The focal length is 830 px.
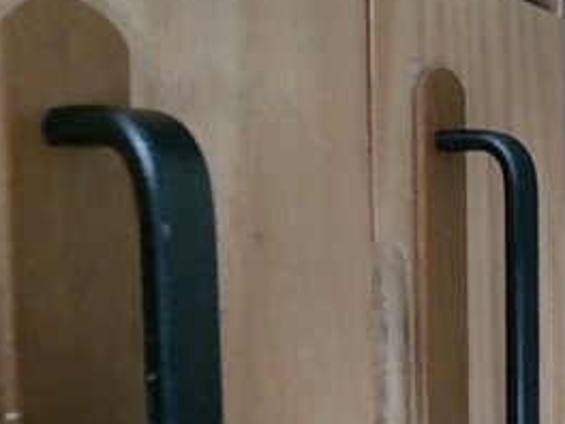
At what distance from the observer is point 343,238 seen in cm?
23.5

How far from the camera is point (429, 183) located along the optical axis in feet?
0.879

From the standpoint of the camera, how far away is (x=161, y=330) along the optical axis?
5.45 inches

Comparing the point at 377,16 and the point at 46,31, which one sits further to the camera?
the point at 377,16

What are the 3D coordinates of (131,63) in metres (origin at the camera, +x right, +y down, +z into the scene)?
(-0.031, -0.031, 0.182)

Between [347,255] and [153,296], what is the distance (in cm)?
10.6

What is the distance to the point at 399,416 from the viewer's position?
255 mm

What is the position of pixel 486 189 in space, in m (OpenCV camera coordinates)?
(0.076, -0.008, 0.300)

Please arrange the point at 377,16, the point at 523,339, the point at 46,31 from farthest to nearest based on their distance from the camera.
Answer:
the point at 523,339, the point at 377,16, the point at 46,31

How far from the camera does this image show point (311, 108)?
8.91 inches

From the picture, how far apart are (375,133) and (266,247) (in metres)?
0.059

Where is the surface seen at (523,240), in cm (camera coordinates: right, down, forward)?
(8.1, 1.0, 26.9)

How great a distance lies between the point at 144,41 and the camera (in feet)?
0.607

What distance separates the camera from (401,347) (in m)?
0.257

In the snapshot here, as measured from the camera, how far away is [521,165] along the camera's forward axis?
0.264m

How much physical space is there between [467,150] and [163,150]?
170 millimetres

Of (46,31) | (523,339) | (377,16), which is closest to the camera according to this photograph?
(46,31)

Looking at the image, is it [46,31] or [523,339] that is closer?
[46,31]

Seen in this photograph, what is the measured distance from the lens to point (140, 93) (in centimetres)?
18.3

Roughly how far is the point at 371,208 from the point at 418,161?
30mm

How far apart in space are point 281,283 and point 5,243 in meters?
0.076

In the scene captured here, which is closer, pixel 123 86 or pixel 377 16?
pixel 123 86

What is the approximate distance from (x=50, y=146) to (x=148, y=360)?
1.94 inches
